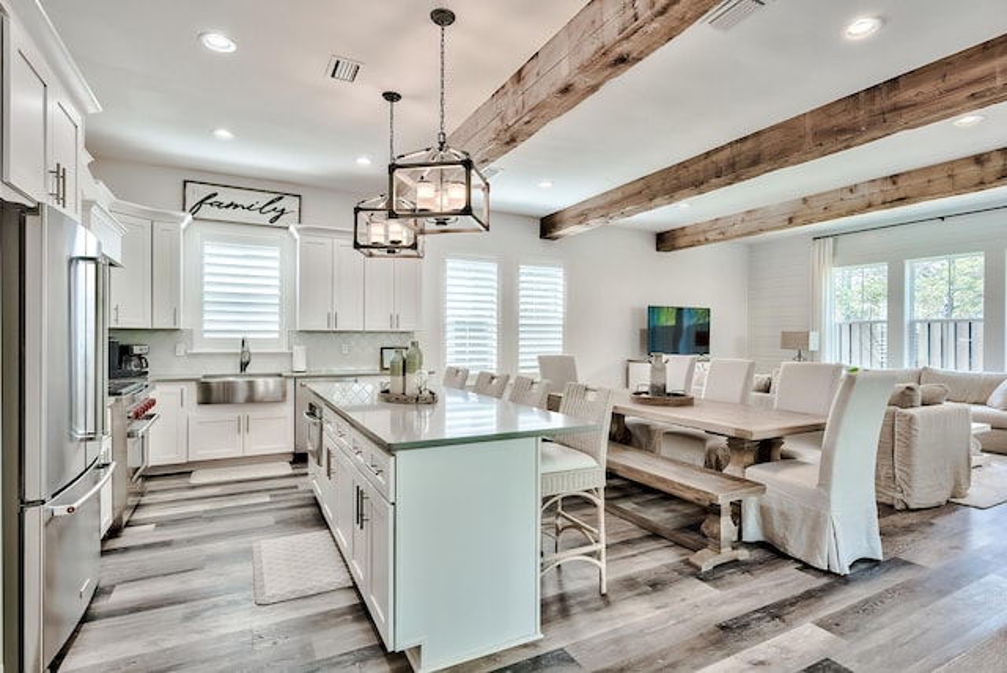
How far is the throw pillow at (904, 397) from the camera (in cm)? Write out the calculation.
Edge pixels: (889, 398), (921, 398)
Physical size ≈ 24.5 cm
Size in the image = 921 − 889 = 32 px
Focal length ≈ 510 px
Distance from the camera = focal length × physical size ÷ size in the image = 510 × 24.5 ÷ 32 = 390.5 cm
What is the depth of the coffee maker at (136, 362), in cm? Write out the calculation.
Edge pixels: (134, 343), (134, 377)
Physical size ≈ 30.3 cm
Size in the image = 377 − 343 = 34 px
Distance from the camera = focal length × physical size ÷ size in the image = 510 × 30.3 ÷ 34 = 454.5 cm
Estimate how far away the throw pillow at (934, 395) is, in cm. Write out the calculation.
Edge pixels: (919, 392), (949, 392)
Physical size ≈ 24.1 cm
Size in the image = 949 − 919 = 30 px
Distance from the camera = focal length × physical size ÷ size in the image = 510 × 24.1 ÷ 30 = 409.7 cm
